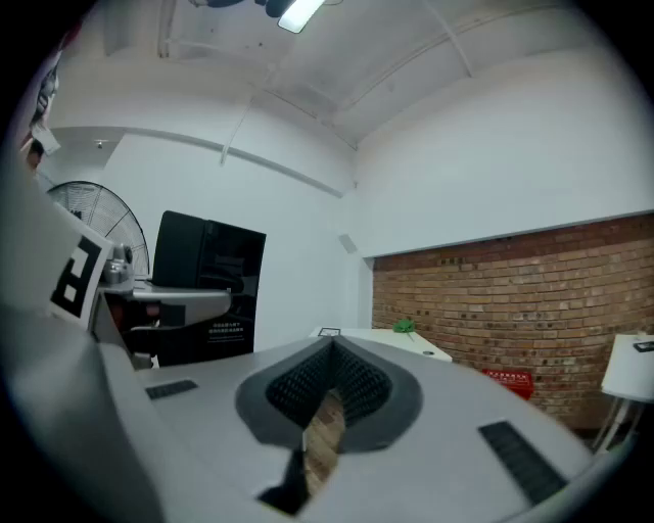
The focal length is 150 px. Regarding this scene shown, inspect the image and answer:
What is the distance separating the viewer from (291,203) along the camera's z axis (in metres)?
1.373

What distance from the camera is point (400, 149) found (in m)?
1.351

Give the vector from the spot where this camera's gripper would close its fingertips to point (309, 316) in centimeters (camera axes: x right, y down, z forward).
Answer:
(-18.9, 46.8, 121.8)

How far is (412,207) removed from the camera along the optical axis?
3.939ft

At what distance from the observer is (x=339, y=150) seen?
5.909ft

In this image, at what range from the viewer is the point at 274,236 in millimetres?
1236

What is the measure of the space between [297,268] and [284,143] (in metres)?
1.279

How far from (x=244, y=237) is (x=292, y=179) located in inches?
58.50

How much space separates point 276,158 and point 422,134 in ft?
4.750

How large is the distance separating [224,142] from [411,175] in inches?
66.35

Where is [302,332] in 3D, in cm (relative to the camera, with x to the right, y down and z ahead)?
(-24.6, 65.4, 126.4)

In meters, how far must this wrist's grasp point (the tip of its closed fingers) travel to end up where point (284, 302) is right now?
1.207

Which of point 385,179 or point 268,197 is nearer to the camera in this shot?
point 268,197

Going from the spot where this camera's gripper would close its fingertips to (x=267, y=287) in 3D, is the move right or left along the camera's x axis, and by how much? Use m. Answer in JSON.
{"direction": "left", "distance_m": 0.494}

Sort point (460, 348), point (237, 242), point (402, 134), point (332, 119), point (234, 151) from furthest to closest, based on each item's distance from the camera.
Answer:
1. point (332, 119)
2. point (402, 134)
3. point (234, 151)
4. point (460, 348)
5. point (237, 242)

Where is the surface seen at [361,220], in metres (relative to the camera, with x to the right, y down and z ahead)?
(0.341, -0.431, 1.690)

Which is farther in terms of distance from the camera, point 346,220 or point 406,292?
point 346,220

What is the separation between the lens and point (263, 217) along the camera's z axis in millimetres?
1197

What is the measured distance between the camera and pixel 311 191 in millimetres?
1523

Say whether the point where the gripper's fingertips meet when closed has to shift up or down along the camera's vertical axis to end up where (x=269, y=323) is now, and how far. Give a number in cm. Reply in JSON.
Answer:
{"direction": "down", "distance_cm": 46.0}

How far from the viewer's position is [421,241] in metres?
1.107

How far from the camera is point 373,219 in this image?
5.073 feet

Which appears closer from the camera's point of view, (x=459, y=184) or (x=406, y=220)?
(x=459, y=184)

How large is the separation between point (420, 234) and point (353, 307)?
37.44 inches

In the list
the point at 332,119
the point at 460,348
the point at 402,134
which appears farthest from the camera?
the point at 332,119

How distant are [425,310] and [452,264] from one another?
0.429 m

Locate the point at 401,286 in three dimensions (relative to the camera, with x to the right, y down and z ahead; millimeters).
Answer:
(656, 266, 1356)
